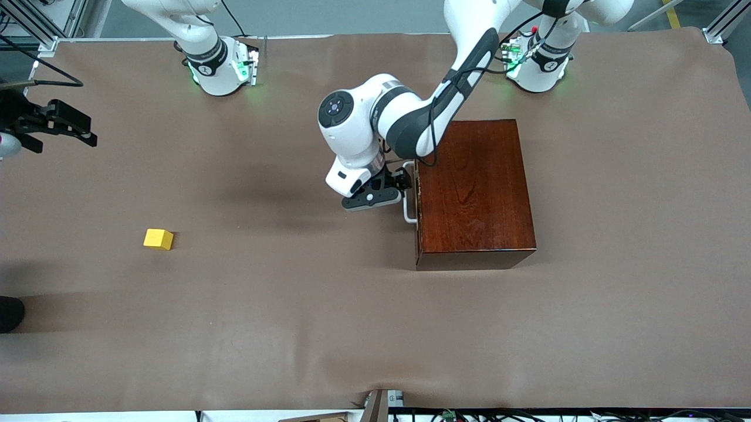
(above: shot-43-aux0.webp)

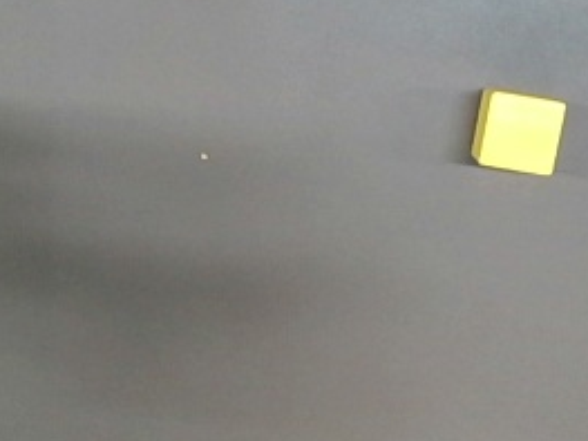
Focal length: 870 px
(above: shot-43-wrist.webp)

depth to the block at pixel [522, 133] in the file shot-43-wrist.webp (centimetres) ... 57
